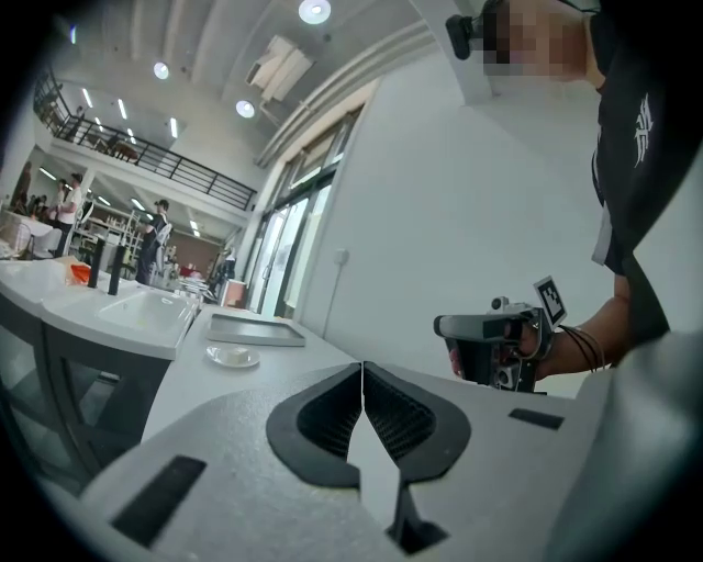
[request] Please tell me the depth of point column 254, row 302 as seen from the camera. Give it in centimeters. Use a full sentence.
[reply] In this image, the depth of point column 254, row 302 is roughly 274.7 cm.
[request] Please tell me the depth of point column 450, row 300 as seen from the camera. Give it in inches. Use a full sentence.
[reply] The estimated depth of point column 450, row 300 from the camera is 22.7 in.
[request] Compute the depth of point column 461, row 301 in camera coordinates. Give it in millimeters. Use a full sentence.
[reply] Seen from the camera, point column 461, row 301 lies at a depth of 548 mm.
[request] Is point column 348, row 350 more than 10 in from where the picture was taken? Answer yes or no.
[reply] Yes
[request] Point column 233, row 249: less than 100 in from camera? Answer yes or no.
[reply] No
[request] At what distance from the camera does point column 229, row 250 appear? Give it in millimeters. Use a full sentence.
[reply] Relative to the camera, point column 229, row 250 sits at a depth of 3491 mm.
